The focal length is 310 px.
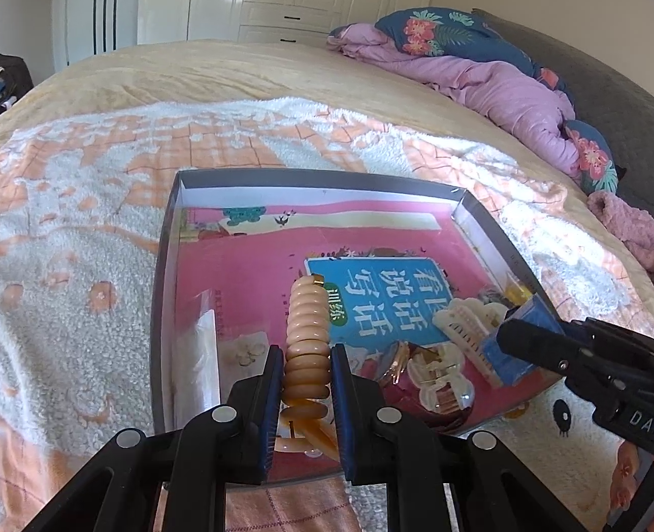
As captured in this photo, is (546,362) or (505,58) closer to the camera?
(546,362)

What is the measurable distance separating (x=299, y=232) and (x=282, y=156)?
0.142 metres

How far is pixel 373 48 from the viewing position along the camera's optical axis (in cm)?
117.0

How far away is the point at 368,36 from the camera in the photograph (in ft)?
3.643

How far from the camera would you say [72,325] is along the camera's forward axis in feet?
0.495

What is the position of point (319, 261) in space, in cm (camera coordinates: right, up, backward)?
(-0.6, 0.4, -23.6)

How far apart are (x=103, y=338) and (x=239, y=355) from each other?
91mm

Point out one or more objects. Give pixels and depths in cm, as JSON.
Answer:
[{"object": "shallow grey cardboard tray", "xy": [320, 176], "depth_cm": 27.3}]

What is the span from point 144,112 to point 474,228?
1.610 ft

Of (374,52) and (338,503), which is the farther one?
(374,52)

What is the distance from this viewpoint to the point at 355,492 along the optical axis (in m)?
0.133

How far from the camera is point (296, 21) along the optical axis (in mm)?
1897

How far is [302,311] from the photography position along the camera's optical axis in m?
0.128

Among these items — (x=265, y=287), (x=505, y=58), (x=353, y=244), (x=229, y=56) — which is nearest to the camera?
(x=265, y=287)

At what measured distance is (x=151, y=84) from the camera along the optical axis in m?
0.517

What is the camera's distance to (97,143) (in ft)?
1.002

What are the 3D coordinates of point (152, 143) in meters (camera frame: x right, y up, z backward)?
(-0.212, 0.155, -0.322)

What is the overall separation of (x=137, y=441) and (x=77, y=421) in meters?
0.111
